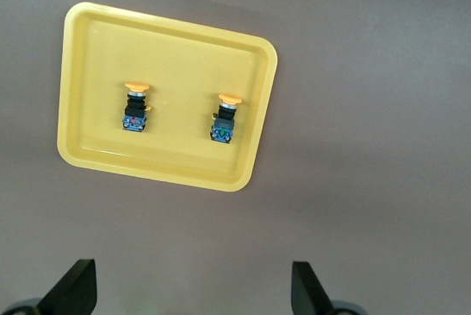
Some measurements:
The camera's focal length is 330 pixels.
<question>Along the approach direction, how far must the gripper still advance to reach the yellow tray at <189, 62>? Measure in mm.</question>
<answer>approximately 409 millimetres</answer>
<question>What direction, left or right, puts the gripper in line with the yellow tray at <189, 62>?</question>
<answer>left</answer>
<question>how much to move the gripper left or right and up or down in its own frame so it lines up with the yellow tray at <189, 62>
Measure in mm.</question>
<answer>35 millimetres left / 155 millimetres up</answer>
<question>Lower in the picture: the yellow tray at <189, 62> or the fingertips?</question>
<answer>the fingertips</answer>
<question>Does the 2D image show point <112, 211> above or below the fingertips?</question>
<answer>above</answer>
